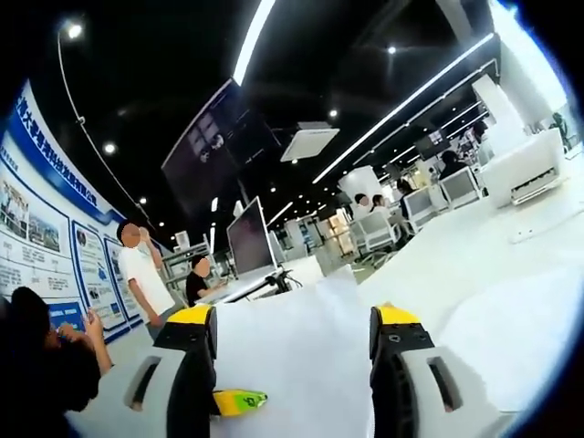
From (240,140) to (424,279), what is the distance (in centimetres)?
68.7

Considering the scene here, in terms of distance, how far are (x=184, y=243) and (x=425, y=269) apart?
480.3 centimetres

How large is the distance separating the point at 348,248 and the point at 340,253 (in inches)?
8.94

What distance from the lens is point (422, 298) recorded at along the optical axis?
28.1cm

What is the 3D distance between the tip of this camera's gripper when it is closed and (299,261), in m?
1.91

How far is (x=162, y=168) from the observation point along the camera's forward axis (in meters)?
0.80

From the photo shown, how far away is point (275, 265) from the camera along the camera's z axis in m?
0.57

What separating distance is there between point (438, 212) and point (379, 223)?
3.059 ft

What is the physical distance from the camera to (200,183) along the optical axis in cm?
73.7

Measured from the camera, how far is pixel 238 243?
77.2 cm

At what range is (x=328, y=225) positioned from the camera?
5.00 metres

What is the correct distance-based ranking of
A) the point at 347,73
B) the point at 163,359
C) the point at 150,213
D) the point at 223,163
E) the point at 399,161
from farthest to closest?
the point at 399,161 → the point at 150,213 → the point at 347,73 → the point at 223,163 → the point at 163,359

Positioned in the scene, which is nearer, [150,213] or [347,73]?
[347,73]

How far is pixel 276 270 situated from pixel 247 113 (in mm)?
529

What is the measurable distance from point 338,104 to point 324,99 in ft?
1.22

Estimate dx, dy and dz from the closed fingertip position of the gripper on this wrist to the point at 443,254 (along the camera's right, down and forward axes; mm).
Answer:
(400, 33, 275)

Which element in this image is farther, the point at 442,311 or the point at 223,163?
the point at 223,163

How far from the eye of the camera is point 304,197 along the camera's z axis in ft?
17.79

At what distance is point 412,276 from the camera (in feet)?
1.29

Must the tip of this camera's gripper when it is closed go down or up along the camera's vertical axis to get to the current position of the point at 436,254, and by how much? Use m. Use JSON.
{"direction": "down", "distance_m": 0.037}

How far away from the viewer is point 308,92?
243.4cm

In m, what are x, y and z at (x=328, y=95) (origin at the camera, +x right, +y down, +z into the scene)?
(0.576, -2.051, 2.600)

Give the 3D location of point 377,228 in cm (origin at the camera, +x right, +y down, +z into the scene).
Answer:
(123.8, 9.9, 262.4)

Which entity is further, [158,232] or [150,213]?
[158,232]

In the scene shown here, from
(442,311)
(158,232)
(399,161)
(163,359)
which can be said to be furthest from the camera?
(399,161)

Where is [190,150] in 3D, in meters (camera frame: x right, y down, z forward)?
(-0.440, -0.309, 0.705)

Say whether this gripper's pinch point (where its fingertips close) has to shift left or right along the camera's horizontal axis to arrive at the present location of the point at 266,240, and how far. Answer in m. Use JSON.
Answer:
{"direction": "left", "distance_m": 0.090}
